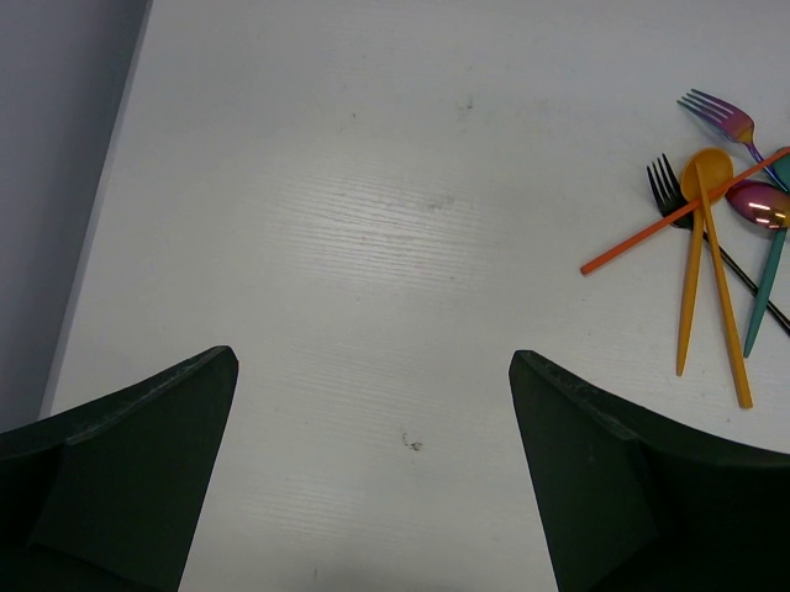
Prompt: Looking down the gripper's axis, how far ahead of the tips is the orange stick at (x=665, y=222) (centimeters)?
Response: approx. 19.9 cm

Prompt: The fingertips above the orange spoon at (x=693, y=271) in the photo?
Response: no

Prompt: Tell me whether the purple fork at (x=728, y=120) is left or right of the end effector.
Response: right

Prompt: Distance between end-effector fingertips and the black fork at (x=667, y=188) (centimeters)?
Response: approx. 33.3 cm

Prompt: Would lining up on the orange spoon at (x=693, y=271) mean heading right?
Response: yes

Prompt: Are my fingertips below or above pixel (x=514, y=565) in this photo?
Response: above

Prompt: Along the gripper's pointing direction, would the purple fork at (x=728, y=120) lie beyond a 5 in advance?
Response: yes

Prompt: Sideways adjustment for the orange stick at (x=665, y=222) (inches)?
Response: 8.5 in right

